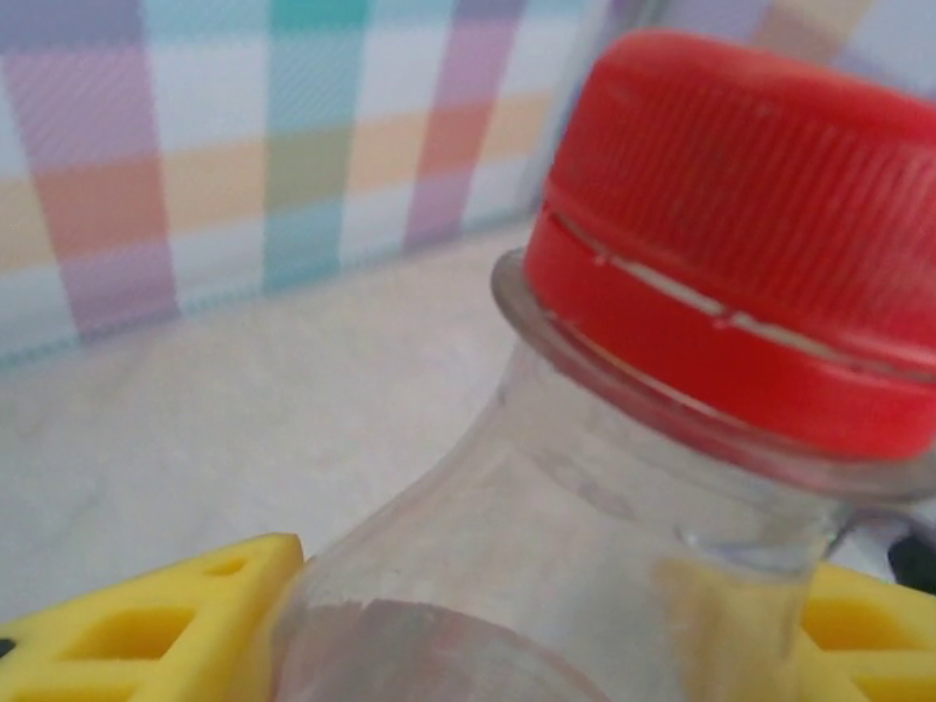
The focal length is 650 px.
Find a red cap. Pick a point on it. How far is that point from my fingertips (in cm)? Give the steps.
Where the fingertips would meet: at (484, 567), depth ≈ 9.3 cm
Red cap: at (777, 235), depth ≈ 4.7 cm
Ahead = object depth - fingertip depth = 4.7 - 9.3 = -4.6 cm
Right of the fingertips ≈ 2.1 cm
Down from the fingertips ≈ -4.2 cm
Straight-line distance = √(ahead² + right² + down²) = √((-4.6)² + 2.1² + (-4.2)²) = 6.6 cm
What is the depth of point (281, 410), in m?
0.566
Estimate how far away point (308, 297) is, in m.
0.660
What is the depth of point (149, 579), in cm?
7.4
